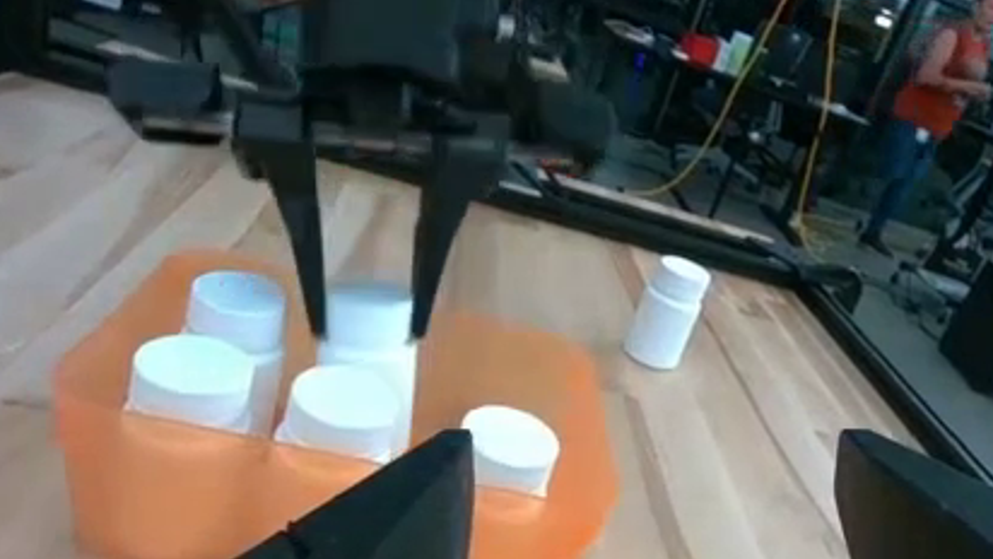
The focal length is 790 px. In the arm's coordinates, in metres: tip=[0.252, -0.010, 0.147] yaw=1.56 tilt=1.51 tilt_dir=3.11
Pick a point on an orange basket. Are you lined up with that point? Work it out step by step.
Orange basket: pixel (184, 490)
Where the gripper would land if lowered straight down: below the image
Error right in the image: about -0.110 m
Error up in the image: about 0.110 m
Image right, in the arm's axes = (cos(yaw), sin(yaw)) = (cos(1.56), sin(1.56)) = (0.011, 1.000)
Image up, in the arm's axes = (-sin(yaw), cos(yaw)) = (-1.000, 0.011)
Move = error right * image right + error up * image up = -0.110 * (0.011, 1.000) + 0.110 * (-1.000, 0.011) = (-0.111, -0.109) m
Target = tip + move = (0.252, -0.010) + (-0.111, -0.109) = (0.141, -0.119) m
Distance to move = sqrt((-0.111)^2 + (-0.109)^2) = 0.156 m
Lined up (within 0.02 m)? 0.156 >= 0.02, so no
